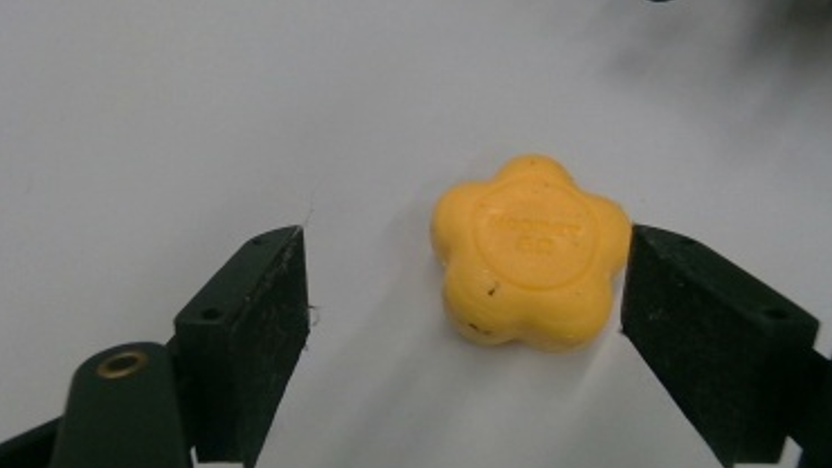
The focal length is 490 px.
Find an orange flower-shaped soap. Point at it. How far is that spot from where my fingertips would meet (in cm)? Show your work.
Where the fingertips would meet: pixel (455, 262), depth ≈ 11.4 cm
Orange flower-shaped soap: pixel (529, 253), depth ≈ 14.6 cm
Forward = object depth − fingertip depth = 14.6 − 11.4 = 3.2 cm
Right of the fingertips ≈ 2.5 cm
Down from the fingertips ≈ -0.1 cm
Distance = √(forward² + right² + down²) = √(3.2² + 2.5² + (-0.1)²) = 4.1 cm
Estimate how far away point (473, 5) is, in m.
0.243
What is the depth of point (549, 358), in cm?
16.4
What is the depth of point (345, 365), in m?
0.167
